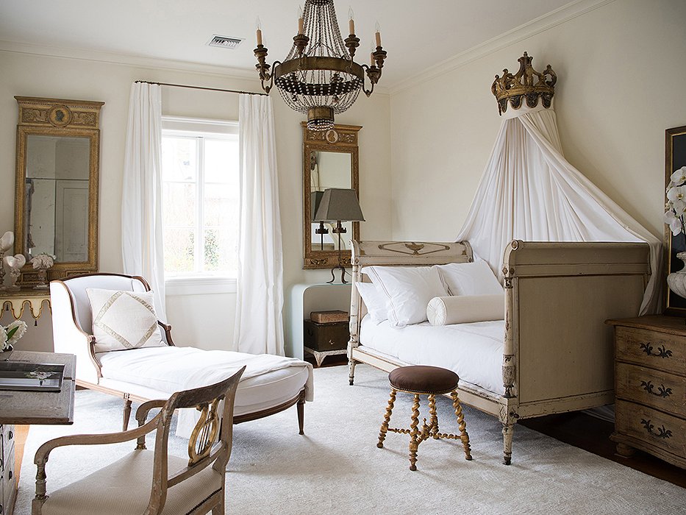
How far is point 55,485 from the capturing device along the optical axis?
275cm

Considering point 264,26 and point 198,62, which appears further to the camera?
point 198,62

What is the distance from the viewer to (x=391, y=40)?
15.4 ft

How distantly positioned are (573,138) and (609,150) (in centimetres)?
31

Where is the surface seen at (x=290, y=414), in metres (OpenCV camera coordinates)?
(-0.36, 1.07, 3.91)

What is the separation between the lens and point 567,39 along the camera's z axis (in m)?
4.09

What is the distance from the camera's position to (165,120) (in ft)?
17.3

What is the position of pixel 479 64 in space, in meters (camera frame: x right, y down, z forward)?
(1.16, -1.64, 4.92)

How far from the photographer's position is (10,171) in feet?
15.5

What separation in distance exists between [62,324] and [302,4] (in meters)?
2.72

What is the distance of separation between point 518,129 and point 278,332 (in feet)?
9.37

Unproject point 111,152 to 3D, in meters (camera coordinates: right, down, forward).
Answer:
(-2.05, -0.93, 5.06)

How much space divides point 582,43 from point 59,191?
4238mm

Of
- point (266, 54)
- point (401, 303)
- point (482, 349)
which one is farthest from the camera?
point (401, 303)

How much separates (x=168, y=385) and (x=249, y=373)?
1.59 ft

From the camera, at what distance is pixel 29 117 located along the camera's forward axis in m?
4.76

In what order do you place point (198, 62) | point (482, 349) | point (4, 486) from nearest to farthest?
point (4, 486), point (482, 349), point (198, 62)

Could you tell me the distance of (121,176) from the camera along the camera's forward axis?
5.10 metres

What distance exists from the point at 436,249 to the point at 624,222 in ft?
5.22

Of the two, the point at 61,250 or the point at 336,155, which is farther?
the point at 336,155

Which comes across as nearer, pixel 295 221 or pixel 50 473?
pixel 50 473

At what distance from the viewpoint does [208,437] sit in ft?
6.19

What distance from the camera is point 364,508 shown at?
2.55 meters
